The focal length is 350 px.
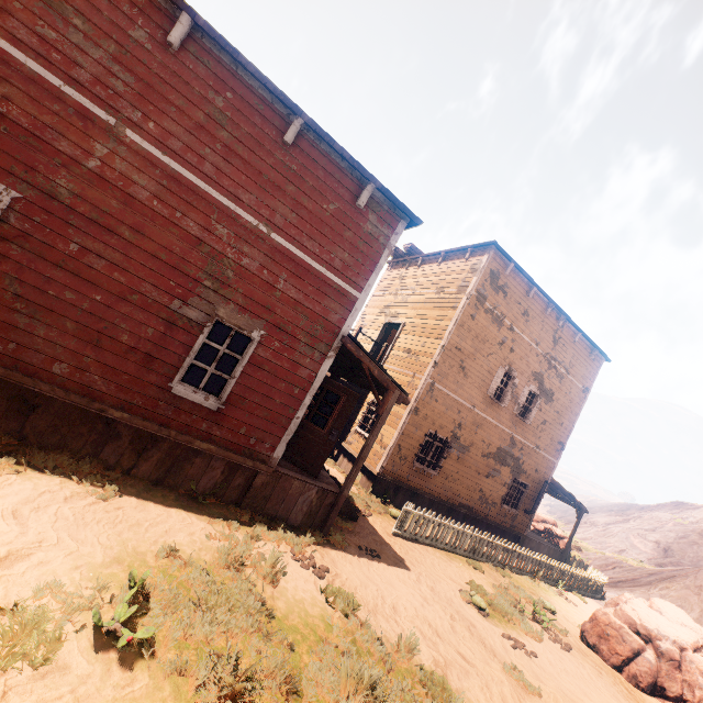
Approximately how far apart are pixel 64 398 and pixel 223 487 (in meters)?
3.07

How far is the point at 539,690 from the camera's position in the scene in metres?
6.15

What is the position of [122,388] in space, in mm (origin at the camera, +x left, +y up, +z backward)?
(3833, -616, -5883)

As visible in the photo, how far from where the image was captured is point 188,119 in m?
5.80

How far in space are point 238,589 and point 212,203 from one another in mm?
5938

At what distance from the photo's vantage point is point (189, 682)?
324 cm

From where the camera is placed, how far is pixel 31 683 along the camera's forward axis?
259 centimetres

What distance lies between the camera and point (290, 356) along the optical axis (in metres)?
7.07

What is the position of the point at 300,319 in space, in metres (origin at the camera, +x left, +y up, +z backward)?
(1.02, 0.65, -7.05)

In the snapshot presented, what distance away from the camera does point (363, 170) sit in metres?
6.99

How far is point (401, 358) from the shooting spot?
15594 mm

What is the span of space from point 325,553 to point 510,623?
5267 millimetres

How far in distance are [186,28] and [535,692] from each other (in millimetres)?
12471

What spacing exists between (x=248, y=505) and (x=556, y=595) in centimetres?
1335

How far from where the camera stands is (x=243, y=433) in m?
6.84

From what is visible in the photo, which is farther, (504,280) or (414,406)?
(504,280)

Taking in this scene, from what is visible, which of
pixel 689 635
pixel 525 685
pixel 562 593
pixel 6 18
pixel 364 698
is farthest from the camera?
pixel 562 593

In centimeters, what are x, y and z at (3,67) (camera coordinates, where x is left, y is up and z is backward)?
(474, 387, -480)

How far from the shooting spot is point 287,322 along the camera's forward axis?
6.96 meters

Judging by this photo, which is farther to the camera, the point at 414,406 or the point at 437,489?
the point at 437,489

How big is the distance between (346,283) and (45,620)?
6.27 m

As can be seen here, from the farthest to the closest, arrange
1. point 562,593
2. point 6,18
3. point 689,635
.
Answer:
1. point 562,593
2. point 689,635
3. point 6,18

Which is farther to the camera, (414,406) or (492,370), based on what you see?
(492,370)
